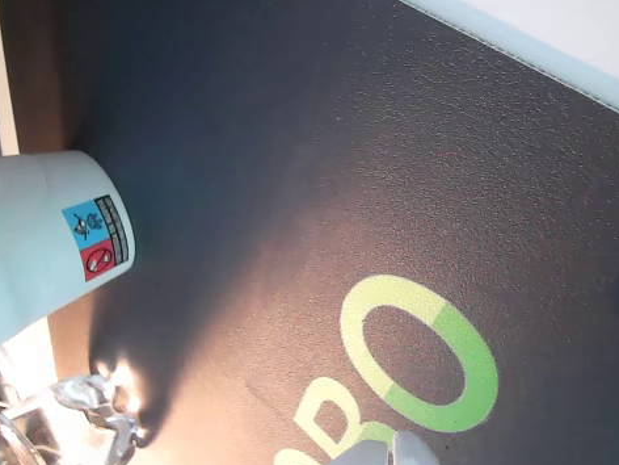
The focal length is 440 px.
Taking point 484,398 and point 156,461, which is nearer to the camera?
point 484,398

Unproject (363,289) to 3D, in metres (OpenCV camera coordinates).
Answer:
(0.014, 0.014, 0.107)

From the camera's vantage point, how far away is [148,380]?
0.20 meters

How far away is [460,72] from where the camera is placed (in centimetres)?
7.6

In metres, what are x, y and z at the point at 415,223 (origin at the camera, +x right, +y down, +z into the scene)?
(0.023, -0.002, 0.093)

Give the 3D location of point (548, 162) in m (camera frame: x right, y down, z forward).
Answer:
(0.042, -0.012, 0.072)

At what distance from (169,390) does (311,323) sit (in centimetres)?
9.7

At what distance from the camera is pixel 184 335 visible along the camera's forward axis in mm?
166

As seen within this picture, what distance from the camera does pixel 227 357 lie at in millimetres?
155

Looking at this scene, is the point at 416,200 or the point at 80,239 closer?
the point at 416,200

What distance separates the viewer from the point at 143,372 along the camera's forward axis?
19.7 cm

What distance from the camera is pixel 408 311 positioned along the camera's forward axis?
10.2 cm

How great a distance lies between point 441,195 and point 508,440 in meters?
0.06

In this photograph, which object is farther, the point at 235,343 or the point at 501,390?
the point at 235,343

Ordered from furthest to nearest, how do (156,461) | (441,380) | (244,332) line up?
(156,461) > (244,332) > (441,380)

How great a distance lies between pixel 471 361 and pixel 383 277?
0.03m

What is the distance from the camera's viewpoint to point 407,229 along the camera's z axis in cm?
9.4

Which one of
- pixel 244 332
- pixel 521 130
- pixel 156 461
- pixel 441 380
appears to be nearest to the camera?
pixel 521 130

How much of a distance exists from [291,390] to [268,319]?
0.03 meters

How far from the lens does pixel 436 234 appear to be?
90 mm

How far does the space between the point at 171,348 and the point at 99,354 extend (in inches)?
2.58

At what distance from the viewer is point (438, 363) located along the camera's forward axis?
0.333ft

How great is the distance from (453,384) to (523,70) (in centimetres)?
7.1
